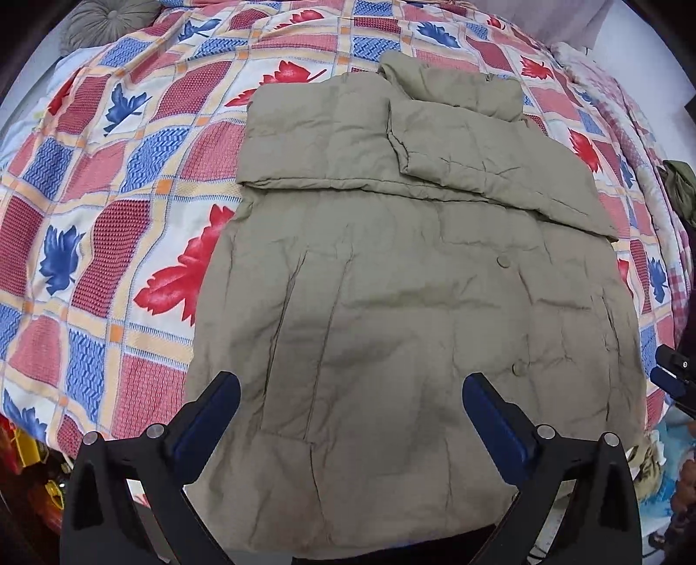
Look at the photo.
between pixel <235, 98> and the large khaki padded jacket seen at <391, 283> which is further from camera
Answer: pixel <235, 98>
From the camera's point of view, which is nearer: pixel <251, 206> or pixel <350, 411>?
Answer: pixel <350, 411>
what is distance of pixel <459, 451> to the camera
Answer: approx. 17 centimetres
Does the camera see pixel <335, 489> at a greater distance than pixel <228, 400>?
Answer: yep
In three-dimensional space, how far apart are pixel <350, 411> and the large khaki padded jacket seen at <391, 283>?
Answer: approx. 11 centimetres
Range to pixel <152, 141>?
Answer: approx. 25 centimetres
